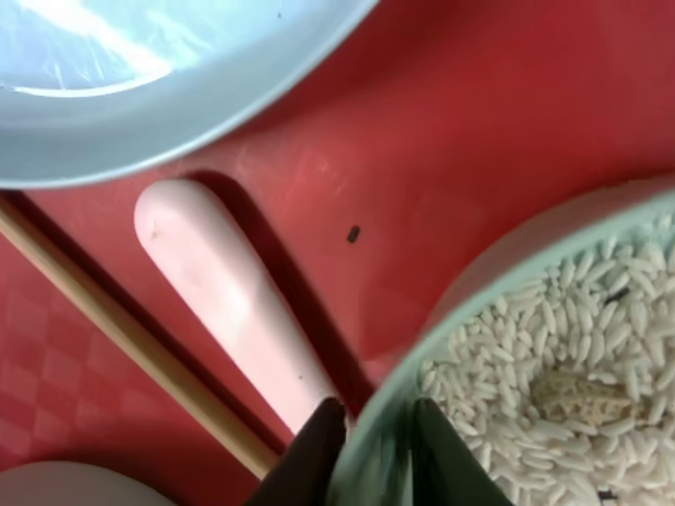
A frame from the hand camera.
- Is the chopstick at pixel [86, 309] further back in the scene than the pale blue-green bowl at pixel [494, 281]?
- Yes.
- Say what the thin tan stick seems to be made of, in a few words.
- Wood or bamboo
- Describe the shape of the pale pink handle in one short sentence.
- It is long and narrow with a rounded end.
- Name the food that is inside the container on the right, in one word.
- Rice
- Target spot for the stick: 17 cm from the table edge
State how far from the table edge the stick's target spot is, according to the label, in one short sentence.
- The target spot is 17 cm from the table edge.
